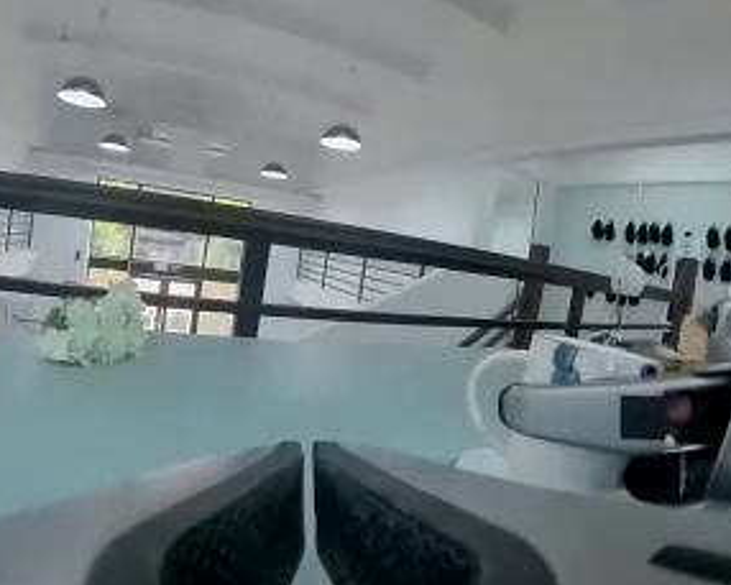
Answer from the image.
* **pixel (341, 6) depth from viewpoint:** 357 cm
* **3D distance between pixel (208, 440) and pixel (361, 57):** 502 cm
* **depth reading for pixel (318, 83):** 502 cm
* **nearest pick (pixel (208, 440), pixel (361, 57)):** pixel (208, 440)
* **pixel (37, 461) range from camera:** 23 cm
* **pixel (463, 210) distance from viewpoint:** 479 cm
* **camera depth of pixel (144, 42):** 392 cm
